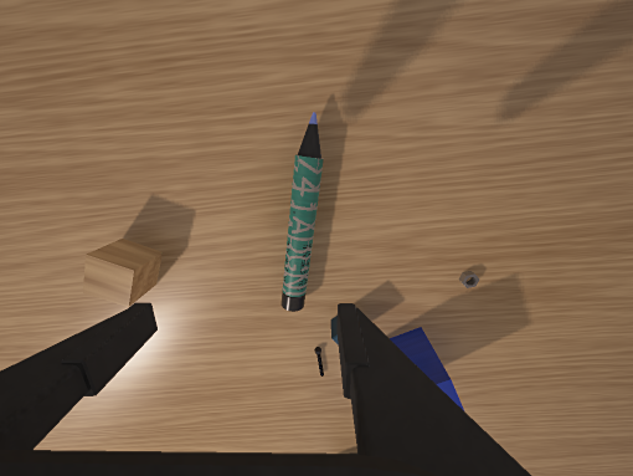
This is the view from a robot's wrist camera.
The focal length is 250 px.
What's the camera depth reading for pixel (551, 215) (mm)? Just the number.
151
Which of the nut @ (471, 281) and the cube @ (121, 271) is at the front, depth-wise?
cube
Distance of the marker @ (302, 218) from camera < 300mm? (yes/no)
yes
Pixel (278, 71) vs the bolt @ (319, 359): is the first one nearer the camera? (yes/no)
yes
